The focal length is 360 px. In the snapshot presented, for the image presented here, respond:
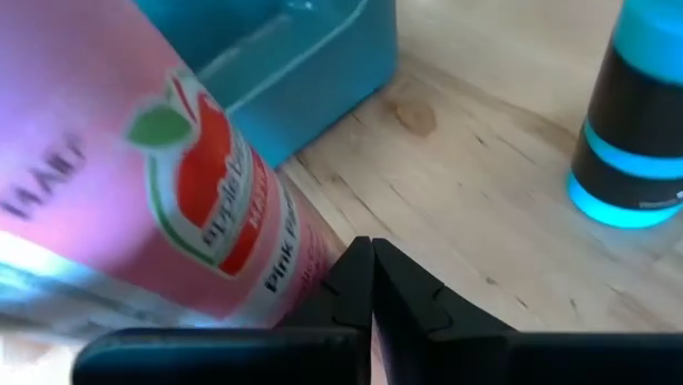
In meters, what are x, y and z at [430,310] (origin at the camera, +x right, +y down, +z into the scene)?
(0.016, 0.021, 0.064)

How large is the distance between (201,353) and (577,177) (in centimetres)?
12.4

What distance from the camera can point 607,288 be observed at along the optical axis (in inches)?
4.39

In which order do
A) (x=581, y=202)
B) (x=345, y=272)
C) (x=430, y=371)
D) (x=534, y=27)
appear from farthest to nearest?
(x=534, y=27) > (x=581, y=202) > (x=345, y=272) > (x=430, y=371)

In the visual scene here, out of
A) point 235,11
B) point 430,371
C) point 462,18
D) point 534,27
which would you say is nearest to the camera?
point 430,371

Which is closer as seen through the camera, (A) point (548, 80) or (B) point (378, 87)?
(A) point (548, 80)

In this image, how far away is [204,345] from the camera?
34 mm

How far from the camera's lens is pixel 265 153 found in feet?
0.542

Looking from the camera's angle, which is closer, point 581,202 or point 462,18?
point 581,202

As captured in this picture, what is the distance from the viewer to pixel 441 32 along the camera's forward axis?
0.670 ft

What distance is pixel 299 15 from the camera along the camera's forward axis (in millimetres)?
251

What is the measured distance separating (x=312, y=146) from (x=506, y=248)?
10.4 centimetres

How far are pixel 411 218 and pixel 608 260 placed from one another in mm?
67

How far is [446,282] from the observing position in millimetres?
129

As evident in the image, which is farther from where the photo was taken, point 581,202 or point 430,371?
point 581,202

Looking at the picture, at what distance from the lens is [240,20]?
0.810ft

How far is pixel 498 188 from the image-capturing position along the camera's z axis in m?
0.142

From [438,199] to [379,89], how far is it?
0.252ft

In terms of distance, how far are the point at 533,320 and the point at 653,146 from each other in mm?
60

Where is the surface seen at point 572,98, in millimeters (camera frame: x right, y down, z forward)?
(98, -40, 153)

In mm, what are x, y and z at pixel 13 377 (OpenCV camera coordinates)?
(-156, 88, 168)

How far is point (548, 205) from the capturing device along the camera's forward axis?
132mm
